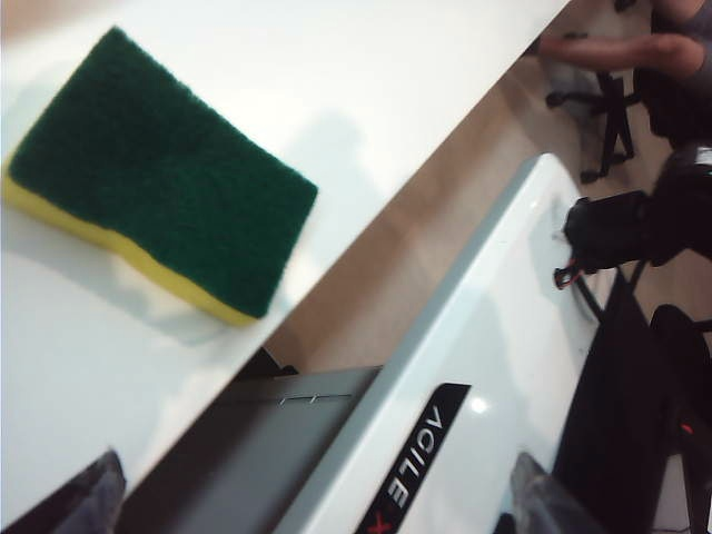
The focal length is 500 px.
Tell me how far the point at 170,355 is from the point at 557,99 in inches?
90.06

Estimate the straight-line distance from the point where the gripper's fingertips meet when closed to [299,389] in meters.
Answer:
0.51

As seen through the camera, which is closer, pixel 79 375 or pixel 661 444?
pixel 79 375

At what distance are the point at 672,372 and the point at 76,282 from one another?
582 millimetres

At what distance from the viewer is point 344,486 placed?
26.8cm

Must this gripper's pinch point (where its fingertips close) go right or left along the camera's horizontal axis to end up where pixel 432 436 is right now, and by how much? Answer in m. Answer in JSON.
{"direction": "right", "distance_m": 0.050}

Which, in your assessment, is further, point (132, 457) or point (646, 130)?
point (646, 130)

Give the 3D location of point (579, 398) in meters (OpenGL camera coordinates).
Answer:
(0.183, -0.112, -0.435)

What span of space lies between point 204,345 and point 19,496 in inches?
3.18

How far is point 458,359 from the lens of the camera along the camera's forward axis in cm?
33.9

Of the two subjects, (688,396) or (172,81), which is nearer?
(172,81)

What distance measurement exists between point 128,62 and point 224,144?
0.04 meters

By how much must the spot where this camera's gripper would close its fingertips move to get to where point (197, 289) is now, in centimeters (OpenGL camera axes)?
(-5.6, 3.0, -10.2)

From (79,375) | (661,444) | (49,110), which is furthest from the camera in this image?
(661,444)

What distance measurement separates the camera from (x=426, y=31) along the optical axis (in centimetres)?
35.6

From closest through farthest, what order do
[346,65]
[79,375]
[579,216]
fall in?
1. [79,375]
2. [346,65]
3. [579,216]

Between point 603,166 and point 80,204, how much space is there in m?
2.44

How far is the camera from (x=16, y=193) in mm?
176

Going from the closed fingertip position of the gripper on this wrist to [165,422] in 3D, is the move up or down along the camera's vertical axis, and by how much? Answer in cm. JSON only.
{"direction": "down", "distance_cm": 2.4}

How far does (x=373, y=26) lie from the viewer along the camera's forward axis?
31.9 centimetres

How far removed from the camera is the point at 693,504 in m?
0.50

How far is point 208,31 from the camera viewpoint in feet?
0.79

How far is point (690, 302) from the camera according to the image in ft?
8.65

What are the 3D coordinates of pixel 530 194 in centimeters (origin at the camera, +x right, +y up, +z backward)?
(14.4, 6.5, -44.3)

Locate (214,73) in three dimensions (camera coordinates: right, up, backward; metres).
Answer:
(-0.071, 0.092, -0.239)

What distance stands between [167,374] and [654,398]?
1.599 ft

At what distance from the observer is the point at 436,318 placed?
34.7cm
